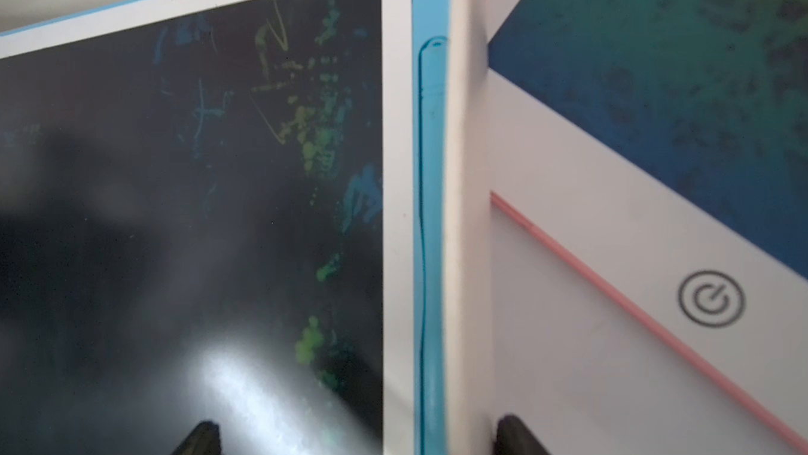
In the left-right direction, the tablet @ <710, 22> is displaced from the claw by 9.1 centimetres right.
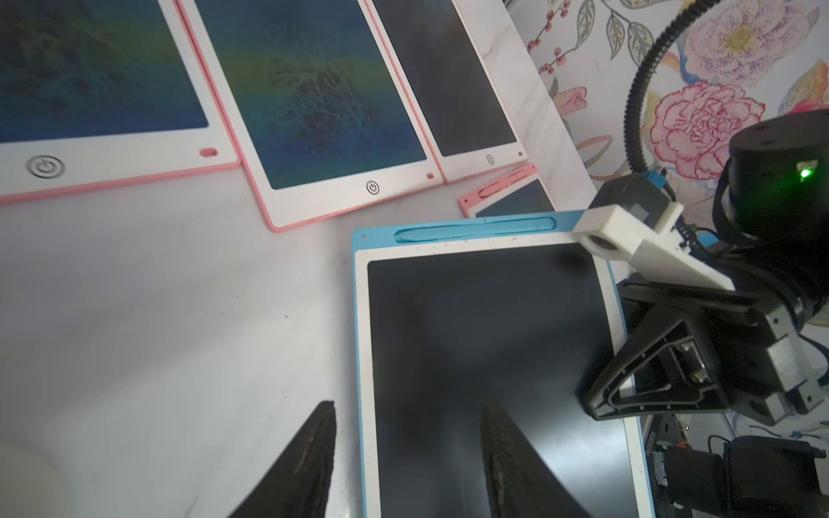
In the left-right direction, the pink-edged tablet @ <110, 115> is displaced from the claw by 18.4 centimetres left.
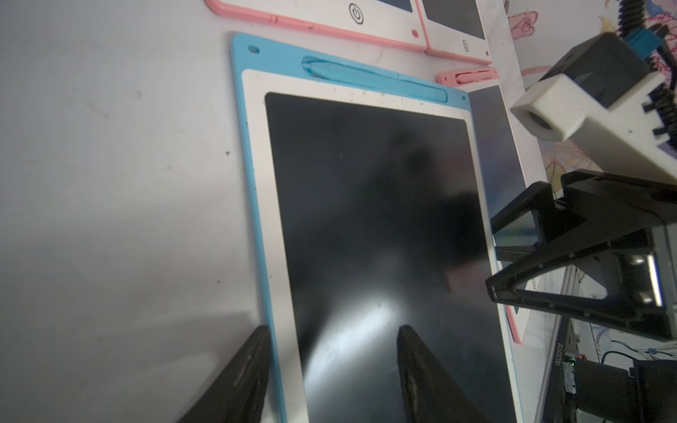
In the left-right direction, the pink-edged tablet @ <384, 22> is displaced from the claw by 3.6 centimetres right.
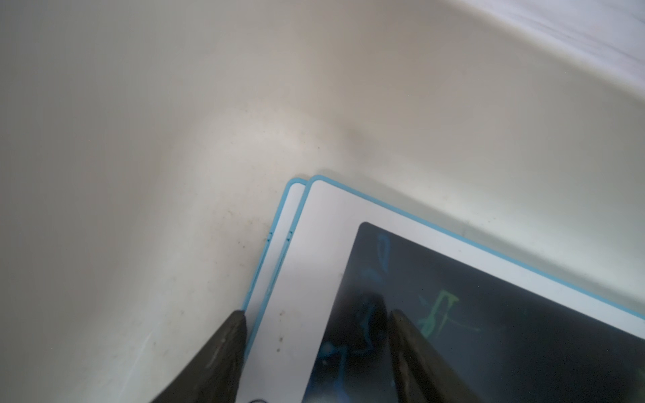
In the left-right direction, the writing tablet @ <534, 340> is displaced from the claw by 10.2 centimetres right.
